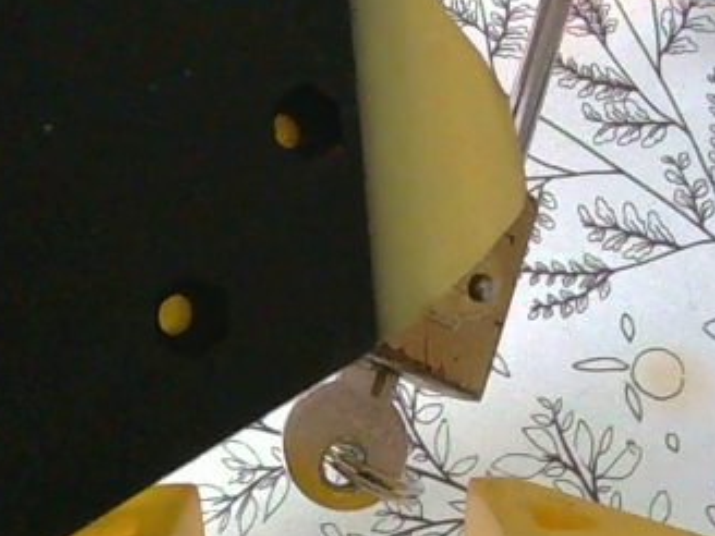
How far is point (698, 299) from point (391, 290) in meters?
0.10

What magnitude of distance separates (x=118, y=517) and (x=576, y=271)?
0.327 feet

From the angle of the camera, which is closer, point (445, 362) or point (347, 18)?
point (347, 18)

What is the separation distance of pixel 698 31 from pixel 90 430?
0.14 metres

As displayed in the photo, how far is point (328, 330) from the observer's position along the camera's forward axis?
6.7 cm

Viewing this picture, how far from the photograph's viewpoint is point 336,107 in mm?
67

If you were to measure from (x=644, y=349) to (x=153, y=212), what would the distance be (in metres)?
0.12

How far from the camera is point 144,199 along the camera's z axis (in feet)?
0.20

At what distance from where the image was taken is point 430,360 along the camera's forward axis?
95 mm

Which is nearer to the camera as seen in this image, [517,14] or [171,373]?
[171,373]

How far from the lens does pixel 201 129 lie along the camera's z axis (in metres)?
0.06

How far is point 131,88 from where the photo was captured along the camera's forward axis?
0.193 feet

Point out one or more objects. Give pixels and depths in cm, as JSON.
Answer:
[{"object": "key", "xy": [352, 441], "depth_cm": 9.6}, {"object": "brass padlock", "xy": [476, 306], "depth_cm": 9.9}]

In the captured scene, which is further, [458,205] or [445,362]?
[445,362]

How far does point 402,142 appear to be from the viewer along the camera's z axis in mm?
70

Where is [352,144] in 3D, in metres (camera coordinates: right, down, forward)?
(0.000, -0.010, 0.067)

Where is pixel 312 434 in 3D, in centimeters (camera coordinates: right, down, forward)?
(-0.5, 1.8, 9.5)

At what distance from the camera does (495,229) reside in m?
0.08
